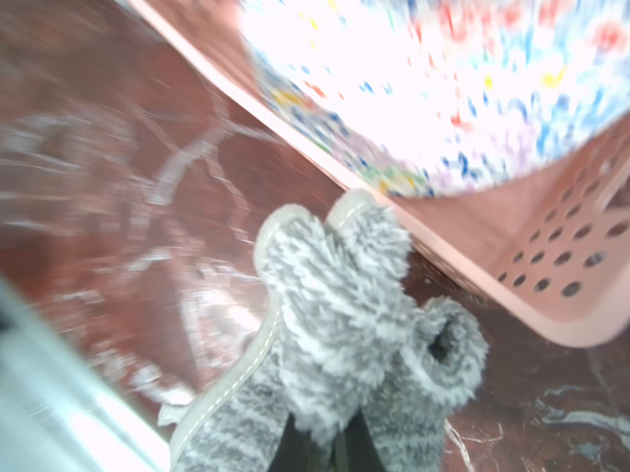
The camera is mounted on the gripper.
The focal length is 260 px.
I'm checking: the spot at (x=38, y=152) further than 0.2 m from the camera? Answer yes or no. Yes
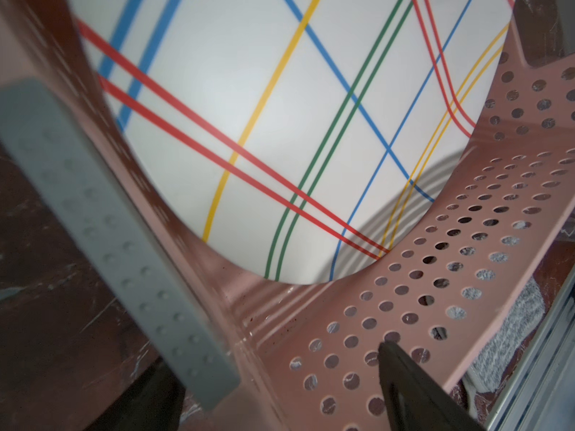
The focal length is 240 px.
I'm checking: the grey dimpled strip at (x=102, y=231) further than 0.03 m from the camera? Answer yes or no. Yes
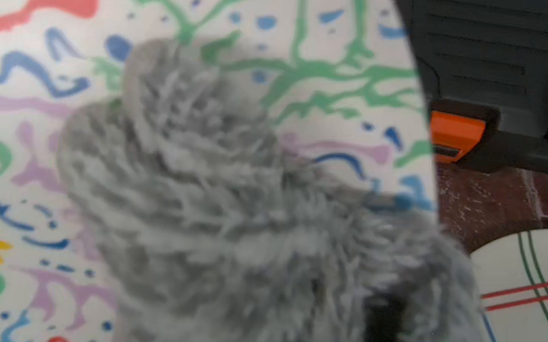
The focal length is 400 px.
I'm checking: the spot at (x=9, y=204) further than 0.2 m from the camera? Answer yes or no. No
